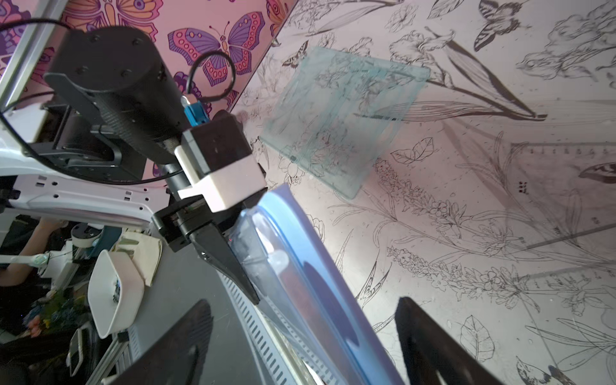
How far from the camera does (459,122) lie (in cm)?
34.0

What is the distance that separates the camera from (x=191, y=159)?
0.386 ft

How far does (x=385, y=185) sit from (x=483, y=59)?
9.41 inches

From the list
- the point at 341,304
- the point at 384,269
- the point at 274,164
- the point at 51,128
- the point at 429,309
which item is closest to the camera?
the point at 341,304

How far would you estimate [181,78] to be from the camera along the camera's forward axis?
63.8 centimetres

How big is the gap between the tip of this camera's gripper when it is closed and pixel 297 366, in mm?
360

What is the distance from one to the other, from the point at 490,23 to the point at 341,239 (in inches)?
16.34

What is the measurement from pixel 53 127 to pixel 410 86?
489mm

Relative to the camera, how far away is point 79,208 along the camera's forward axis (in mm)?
350

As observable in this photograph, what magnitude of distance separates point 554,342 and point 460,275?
9.6 cm

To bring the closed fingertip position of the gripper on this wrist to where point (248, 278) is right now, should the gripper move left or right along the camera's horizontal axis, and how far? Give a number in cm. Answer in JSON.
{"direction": "left", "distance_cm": 4.7}

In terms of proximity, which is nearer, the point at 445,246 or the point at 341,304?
the point at 341,304

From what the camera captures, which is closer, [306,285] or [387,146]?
[306,285]

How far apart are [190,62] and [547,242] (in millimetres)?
830

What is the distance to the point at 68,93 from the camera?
150mm

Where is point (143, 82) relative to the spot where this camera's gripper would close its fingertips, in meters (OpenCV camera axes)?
(-0.109, -0.118, 0.052)

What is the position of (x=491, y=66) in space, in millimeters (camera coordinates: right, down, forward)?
(295, -177, 337)

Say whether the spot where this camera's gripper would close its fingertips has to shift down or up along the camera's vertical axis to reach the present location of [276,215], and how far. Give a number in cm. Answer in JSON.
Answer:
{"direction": "up", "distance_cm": 4.0}

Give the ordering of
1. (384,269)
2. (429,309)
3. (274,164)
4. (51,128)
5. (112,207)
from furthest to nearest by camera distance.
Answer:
(274,164) → (112,207) → (384,269) → (429,309) → (51,128)

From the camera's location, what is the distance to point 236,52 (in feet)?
2.291

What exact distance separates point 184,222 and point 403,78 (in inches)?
16.96

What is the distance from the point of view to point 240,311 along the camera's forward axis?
46.3 cm

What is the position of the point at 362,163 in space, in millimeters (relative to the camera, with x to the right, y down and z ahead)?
(113, -44, 407)

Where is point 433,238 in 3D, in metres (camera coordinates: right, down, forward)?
(0.192, 0.068, 0.316)

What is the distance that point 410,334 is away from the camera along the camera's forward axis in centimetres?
8.4

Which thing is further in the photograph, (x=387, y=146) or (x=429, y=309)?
(x=387, y=146)

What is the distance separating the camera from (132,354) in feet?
2.053
